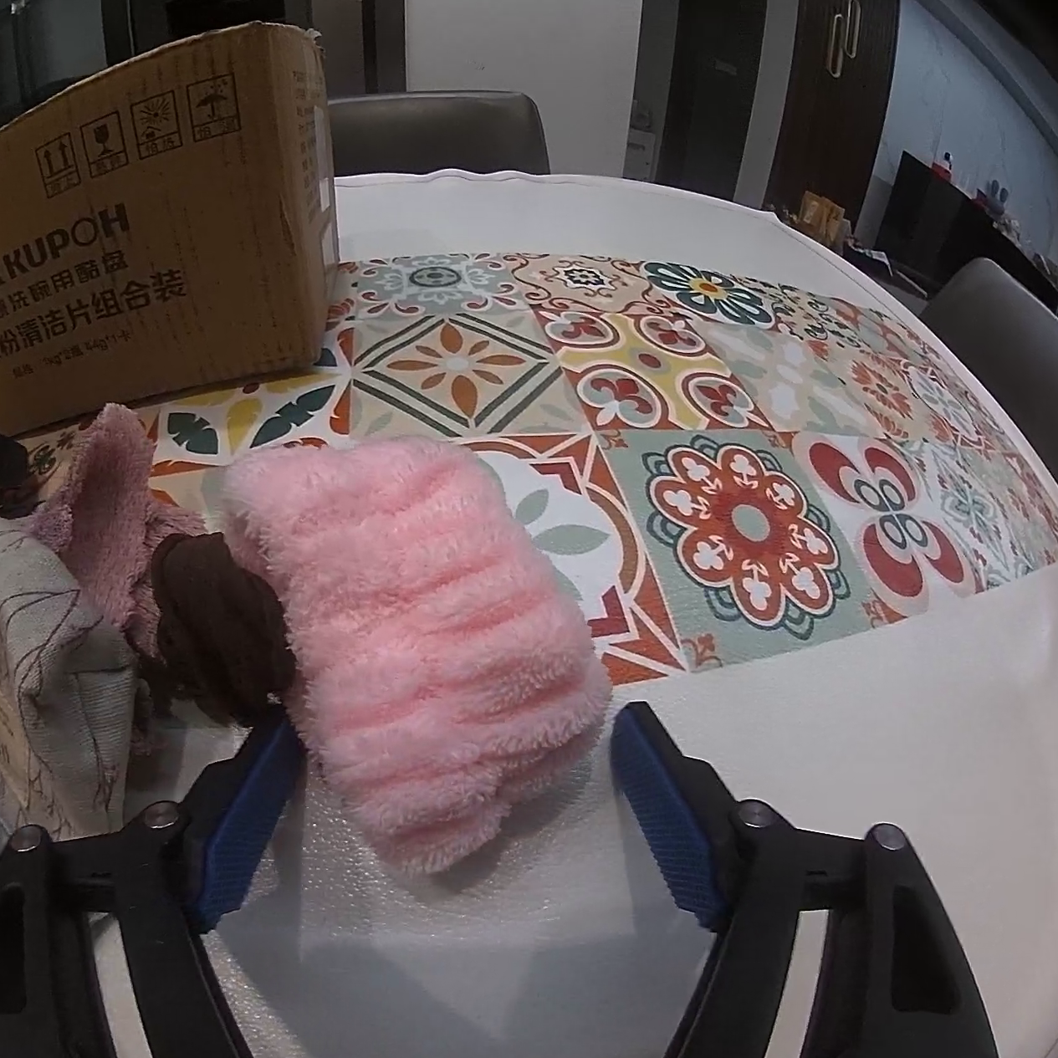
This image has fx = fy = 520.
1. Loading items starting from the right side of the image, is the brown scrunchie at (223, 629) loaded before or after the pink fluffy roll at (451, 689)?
after
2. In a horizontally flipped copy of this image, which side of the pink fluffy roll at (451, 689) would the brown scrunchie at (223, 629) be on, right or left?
right
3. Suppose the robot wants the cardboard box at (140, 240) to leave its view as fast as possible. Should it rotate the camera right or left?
right
